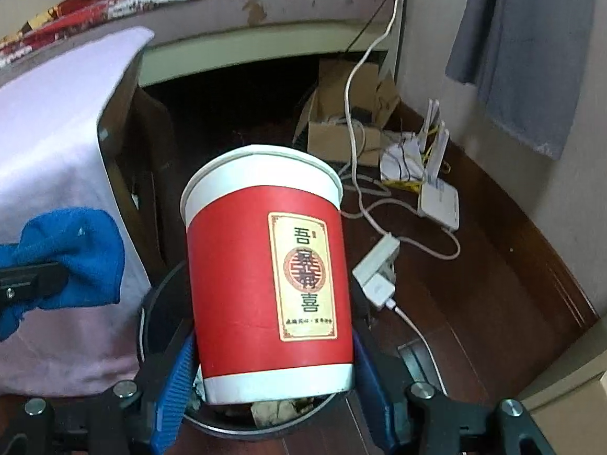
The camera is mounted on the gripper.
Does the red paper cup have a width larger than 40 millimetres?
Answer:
yes
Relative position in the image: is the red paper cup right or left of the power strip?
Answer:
left
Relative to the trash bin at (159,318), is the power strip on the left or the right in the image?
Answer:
right
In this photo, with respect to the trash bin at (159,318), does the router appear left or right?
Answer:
right
